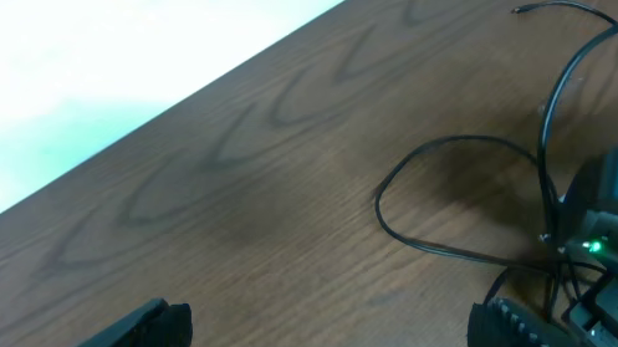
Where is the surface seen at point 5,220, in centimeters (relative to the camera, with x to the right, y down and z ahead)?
(-35.0, 5.5, 48.1)

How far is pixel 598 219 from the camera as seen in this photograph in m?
0.206

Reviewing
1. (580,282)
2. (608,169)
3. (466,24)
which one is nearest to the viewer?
(608,169)

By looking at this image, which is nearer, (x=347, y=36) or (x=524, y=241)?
(x=524, y=241)

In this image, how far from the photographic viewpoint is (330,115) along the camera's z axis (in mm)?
504

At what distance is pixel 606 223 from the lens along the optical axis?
0.674 feet

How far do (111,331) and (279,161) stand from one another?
408 millimetres

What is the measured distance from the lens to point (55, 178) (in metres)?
0.500

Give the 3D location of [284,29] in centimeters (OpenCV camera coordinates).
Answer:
(-3.3, -19.8, 56.1)

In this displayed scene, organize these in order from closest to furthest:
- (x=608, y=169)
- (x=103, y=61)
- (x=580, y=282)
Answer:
(x=608, y=169) → (x=580, y=282) → (x=103, y=61)

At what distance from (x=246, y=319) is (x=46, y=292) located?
218 millimetres

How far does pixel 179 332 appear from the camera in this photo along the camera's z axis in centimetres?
10.2

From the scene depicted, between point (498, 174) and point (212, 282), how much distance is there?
334 mm

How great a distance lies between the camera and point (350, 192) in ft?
1.490

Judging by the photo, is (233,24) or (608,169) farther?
(233,24)

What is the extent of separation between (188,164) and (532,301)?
40.3 cm

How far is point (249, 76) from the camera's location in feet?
1.786

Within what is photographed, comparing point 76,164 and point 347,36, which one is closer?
point 76,164

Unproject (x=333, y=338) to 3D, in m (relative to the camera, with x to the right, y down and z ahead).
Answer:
(0.024, 0.160, 0.386)

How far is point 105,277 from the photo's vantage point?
1.436 feet

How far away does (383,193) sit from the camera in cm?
44.9

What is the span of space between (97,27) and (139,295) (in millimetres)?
271

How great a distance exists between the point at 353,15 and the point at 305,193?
0.932ft
